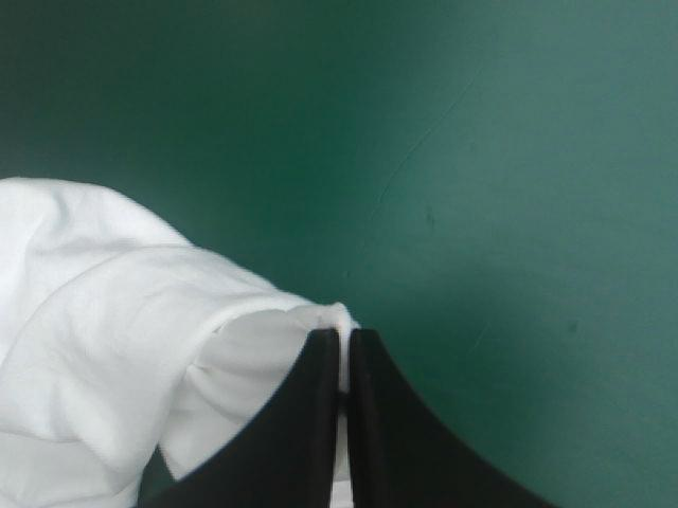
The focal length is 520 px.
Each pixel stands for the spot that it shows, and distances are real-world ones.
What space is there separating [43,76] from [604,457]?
35.0 cm

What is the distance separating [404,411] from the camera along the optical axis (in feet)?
0.275

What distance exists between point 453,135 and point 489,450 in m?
0.140

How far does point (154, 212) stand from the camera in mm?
282

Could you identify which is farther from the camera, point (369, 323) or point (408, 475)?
point (369, 323)

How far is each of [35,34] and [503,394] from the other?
330 mm

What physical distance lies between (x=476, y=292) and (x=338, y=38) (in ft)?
0.471

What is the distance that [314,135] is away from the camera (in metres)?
0.264

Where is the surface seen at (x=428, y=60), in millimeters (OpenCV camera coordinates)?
(43, -81, 253)

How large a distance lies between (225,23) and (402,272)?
0.544 feet

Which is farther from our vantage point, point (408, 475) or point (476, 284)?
point (476, 284)

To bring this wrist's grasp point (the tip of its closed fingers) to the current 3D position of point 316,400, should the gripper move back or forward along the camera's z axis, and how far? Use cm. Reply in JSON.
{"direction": "back", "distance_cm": 3.6}

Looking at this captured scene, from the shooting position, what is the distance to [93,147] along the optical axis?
11.69 inches

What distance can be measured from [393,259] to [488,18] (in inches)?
4.80

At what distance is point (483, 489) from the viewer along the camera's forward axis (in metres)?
0.063

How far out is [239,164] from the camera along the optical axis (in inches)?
10.71

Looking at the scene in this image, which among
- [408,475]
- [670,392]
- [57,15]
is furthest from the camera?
[57,15]

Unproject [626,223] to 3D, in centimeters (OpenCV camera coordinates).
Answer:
(12.1, -0.2, 22.1)

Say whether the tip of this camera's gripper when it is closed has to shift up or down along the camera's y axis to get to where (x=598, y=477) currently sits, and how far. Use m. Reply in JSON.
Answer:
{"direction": "down", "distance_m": 0.068}

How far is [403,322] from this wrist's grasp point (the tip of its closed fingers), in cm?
12.2

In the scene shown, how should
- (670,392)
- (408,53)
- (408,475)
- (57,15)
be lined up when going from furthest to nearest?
(57,15)
(408,53)
(670,392)
(408,475)

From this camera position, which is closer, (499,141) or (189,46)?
(499,141)

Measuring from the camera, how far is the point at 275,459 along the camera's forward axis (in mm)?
69

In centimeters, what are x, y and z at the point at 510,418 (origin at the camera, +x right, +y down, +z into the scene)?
(7.3, 8.0, 22.4)

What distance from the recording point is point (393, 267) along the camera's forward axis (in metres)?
0.244

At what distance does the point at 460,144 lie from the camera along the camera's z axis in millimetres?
244

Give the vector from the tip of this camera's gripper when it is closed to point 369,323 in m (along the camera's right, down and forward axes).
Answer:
(0.013, 0.012, 0.121)
